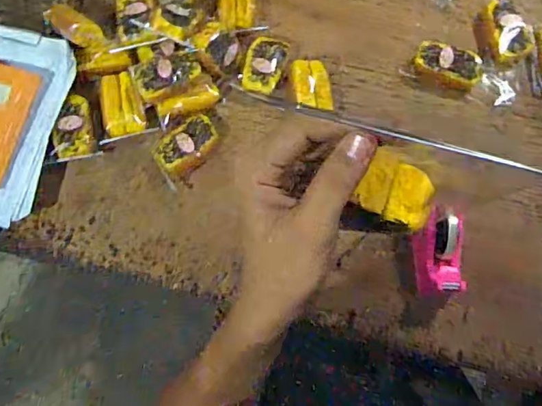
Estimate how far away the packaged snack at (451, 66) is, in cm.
95.7
